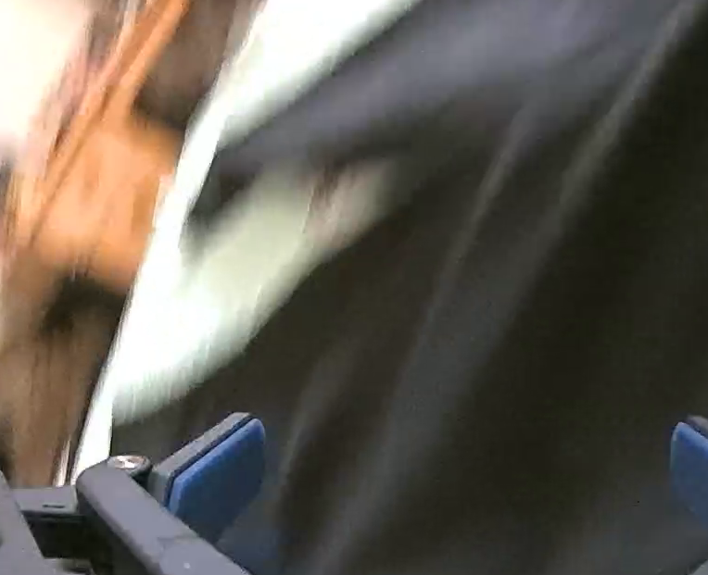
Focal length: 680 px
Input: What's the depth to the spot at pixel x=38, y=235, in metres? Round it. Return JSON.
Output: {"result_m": 1.56}
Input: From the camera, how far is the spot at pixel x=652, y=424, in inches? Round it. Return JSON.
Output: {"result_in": 7}
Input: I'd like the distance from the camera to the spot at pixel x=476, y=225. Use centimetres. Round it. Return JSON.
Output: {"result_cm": 27}
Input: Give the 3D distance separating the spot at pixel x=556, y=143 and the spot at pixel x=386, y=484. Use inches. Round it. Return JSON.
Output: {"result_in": 6}
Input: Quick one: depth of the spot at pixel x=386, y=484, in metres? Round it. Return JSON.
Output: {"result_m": 0.27}
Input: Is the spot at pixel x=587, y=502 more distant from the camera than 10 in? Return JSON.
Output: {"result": false}
